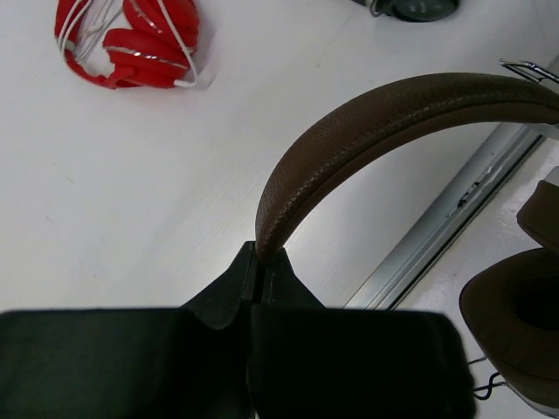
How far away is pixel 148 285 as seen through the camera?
44.1cm

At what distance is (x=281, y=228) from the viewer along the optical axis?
0.387 feet

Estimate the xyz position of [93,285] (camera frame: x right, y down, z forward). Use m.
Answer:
(-0.249, 0.097, 0.456)

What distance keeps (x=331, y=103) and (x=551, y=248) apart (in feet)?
0.928

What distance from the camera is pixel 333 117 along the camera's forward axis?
12.4 centimetres

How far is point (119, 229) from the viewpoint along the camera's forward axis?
44.6cm

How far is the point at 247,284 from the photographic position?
10.0 cm

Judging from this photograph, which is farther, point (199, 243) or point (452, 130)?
point (199, 243)

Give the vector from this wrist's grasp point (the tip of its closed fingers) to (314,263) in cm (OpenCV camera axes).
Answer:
(4.7, 4.2, 25.2)

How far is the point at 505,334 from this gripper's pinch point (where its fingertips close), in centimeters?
11.9

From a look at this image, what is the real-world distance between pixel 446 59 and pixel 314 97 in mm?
146

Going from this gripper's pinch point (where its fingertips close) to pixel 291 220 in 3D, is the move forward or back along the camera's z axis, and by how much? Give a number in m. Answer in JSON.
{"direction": "back", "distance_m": 0.032}

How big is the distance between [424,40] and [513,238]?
23.1 centimetres

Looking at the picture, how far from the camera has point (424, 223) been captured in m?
0.379

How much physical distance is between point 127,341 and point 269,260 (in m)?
0.087

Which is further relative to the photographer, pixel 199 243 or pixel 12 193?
pixel 12 193

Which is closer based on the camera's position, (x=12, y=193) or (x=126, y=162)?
(x=126, y=162)

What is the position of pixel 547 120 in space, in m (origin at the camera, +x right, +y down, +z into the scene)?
(0.087, -0.030, 0.111)

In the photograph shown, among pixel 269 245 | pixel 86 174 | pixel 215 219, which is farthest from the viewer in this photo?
pixel 86 174

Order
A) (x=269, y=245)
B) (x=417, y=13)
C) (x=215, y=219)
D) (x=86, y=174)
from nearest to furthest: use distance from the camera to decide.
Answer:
(x=269, y=245)
(x=417, y=13)
(x=215, y=219)
(x=86, y=174)

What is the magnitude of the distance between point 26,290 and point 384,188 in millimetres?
500

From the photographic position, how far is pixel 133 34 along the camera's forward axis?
352mm

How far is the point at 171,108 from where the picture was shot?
0.427 metres

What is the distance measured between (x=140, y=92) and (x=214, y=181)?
151mm

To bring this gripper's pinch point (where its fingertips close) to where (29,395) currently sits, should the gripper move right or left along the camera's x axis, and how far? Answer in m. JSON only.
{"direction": "left", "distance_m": 0.016}

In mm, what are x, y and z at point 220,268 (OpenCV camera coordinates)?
(-73, 69, 423)

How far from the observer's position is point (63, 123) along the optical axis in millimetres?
456
